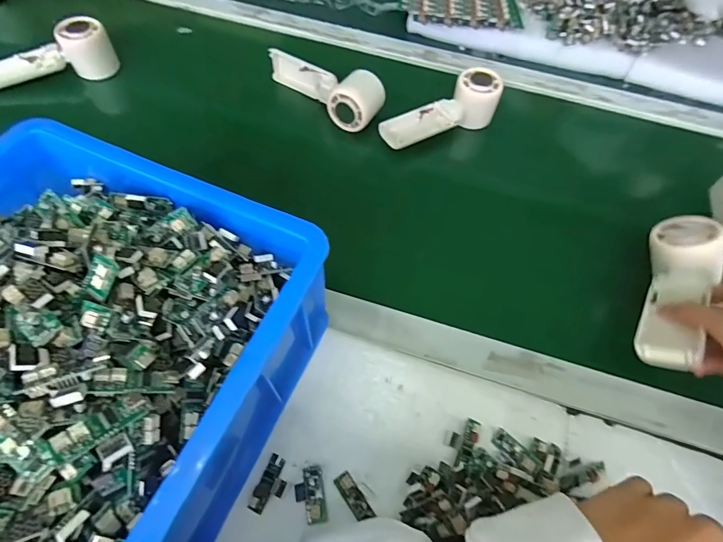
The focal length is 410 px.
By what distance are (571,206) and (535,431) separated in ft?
1.906

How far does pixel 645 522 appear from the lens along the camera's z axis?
0.206 m

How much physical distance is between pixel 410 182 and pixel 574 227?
16.18 inches

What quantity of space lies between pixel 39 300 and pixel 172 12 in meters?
0.586

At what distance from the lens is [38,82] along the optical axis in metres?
0.532

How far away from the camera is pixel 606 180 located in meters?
0.747

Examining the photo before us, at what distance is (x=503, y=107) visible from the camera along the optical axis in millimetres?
786

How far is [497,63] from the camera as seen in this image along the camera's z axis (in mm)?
594

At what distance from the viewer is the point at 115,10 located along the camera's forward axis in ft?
1.966

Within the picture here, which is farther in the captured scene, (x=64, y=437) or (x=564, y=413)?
(x=564, y=413)

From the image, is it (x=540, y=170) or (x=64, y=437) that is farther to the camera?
(x=540, y=170)

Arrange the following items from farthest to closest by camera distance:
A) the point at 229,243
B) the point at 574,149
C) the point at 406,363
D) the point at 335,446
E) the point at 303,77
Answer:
the point at 574,149, the point at 303,77, the point at 406,363, the point at 335,446, the point at 229,243

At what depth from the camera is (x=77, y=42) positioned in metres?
0.511

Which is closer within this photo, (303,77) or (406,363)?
(406,363)

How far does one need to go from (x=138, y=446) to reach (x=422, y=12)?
625 mm

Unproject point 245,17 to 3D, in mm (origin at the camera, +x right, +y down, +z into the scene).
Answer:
(-175, -382, 612)

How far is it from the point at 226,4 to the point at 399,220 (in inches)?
17.61

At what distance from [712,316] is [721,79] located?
0.458m

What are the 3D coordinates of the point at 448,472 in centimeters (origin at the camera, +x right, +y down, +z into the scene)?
(6.3, 14.7, 29.5)

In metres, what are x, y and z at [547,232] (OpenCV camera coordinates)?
(0.370, -0.076, 0.809)

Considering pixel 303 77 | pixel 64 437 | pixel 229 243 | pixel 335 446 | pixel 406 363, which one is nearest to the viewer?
pixel 64 437

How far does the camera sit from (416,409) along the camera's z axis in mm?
337

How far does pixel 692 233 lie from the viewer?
1.238ft
